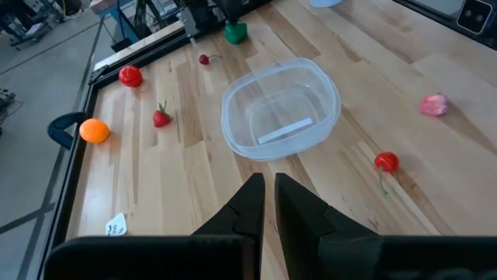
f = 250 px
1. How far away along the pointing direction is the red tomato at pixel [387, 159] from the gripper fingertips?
The red tomato at pixel [387, 159]: 17.1 centimeters.
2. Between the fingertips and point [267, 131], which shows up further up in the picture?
In the picture, point [267, 131] appears further up.
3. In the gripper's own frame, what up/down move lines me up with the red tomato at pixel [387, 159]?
The up/down offset of the red tomato at pixel [387, 159] from the tool axis, in gripper coordinates, is 6.3 centimeters down.
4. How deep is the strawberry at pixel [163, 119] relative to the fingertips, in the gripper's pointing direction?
I'd say 38.1 centimeters.
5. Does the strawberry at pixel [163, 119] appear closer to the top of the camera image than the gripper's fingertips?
Yes.
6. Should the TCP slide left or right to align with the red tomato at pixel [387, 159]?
Right, that's it.
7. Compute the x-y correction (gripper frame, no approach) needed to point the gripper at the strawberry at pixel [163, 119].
Move 18.2 centimeters to the left and 7.0 centimeters down.
